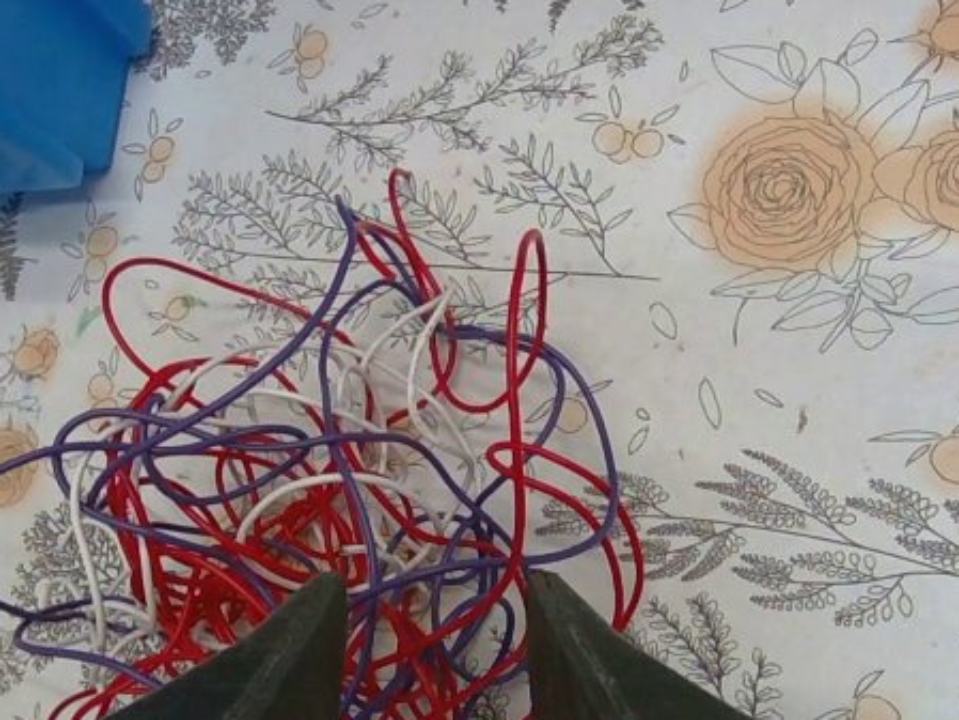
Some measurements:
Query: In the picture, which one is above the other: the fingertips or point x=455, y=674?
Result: the fingertips
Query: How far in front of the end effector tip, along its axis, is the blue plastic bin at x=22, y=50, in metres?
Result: 0.170
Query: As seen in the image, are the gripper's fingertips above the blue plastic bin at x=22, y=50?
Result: no
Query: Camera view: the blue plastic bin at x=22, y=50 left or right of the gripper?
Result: left
